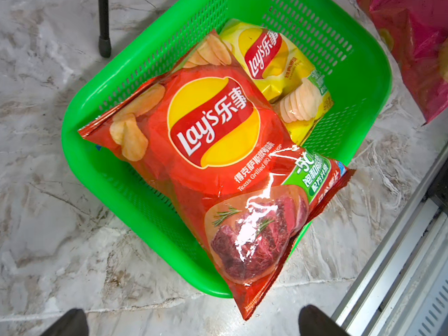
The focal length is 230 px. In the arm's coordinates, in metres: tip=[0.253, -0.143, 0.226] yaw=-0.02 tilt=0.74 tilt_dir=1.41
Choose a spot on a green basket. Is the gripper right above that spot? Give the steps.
Green basket: at (285, 4)
Spot straight below the gripper: (172, 271)
Offset right in the picture ~ 0.149 m
Offset up in the picture ~ 0.340 m
Picture right, in the arm's axes = (cos(yaw), sin(yaw)) = (cos(-0.02), sin(-0.02)) = (1.000, -0.020)
Picture up, in the arm's axes = (-sin(yaw), cos(yaw)) = (0.020, 1.000)
Move = offset right * picture right + offset up * picture up = 0.149 * (1.000, -0.020) + 0.340 * (0.020, 1.000) = (0.156, 0.337) m
New position = tip + move = (0.253, -0.143) + (0.156, 0.337) = (0.409, 0.194) m
Distance to move = sqrt(0.156**2 + 0.337**2) = 0.371 m
Lined up (within 0.02 m)? 0.371 >= 0.02, so no
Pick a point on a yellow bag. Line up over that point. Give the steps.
Yellow bag: at (287, 77)
Spot straight below the gripper: (172, 271)
Offset right in the picture ~ 0.139 m
Offset up in the picture ~ 0.225 m
Picture right, in the arm's axes = (cos(yaw), sin(yaw)) = (cos(-0.02), sin(-0.02)) = (1.000, -0.020)
Picture up, in the arm's axes = (-sin(yaw), cos(yaw)) = (0.020, 1.000)
Move = offset right * picture right + offset up * picture up = 0.139 * (1.000, -0.020) + 0.225 * (0.020, 1.000) = (0.144, 0.222) m
New position = tip + move = (0.253, -0.143) + (0.144, 0.222) = (0.397, 0.079) m
Distance to move = sqrt(0.144**2 + 0.222**2) = 0.265 m
Lined up already (within 0.02 m)? 0.265 >= 0.02, so no
